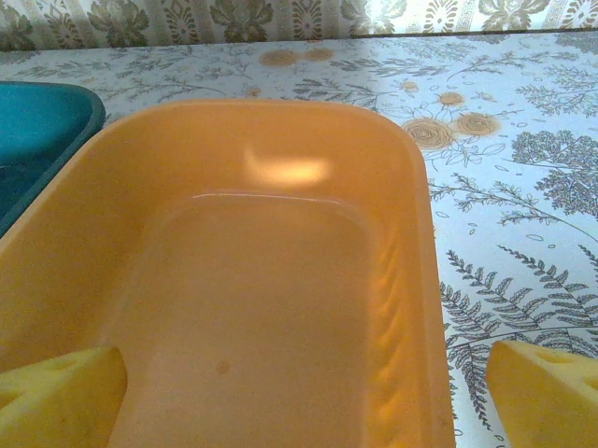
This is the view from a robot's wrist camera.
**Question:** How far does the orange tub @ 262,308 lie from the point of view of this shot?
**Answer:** I'd say 18.4 centimetres.

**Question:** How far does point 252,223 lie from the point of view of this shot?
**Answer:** I'd say 22.0 centimetres.

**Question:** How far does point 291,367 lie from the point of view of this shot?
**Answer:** I'd say 16.4 centimetres.

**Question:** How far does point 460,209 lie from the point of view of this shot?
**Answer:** I'd say 22.3 centimetres.

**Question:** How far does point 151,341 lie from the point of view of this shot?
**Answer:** I'd say 17.6 centimetres.

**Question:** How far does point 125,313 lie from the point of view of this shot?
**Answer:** I'd say 18.6 centimetres.

